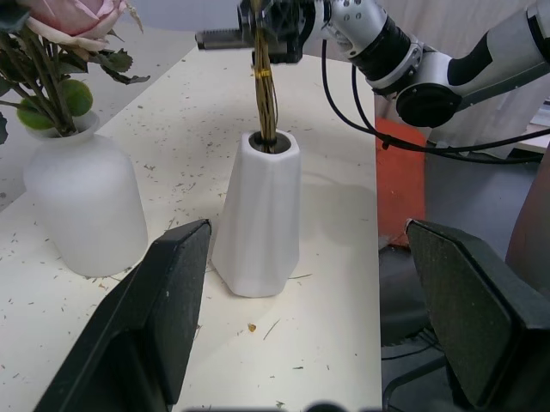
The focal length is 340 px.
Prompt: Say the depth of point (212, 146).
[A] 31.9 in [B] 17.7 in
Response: B

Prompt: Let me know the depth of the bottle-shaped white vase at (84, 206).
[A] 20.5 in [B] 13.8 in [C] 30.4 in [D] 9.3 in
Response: D

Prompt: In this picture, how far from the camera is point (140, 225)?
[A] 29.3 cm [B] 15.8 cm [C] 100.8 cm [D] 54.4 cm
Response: A

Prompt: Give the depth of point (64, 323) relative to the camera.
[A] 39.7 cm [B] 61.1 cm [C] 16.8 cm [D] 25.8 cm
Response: D

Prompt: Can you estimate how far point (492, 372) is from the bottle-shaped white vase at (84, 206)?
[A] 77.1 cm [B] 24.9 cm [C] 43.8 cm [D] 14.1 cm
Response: B

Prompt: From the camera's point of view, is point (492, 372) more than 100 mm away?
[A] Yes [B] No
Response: B

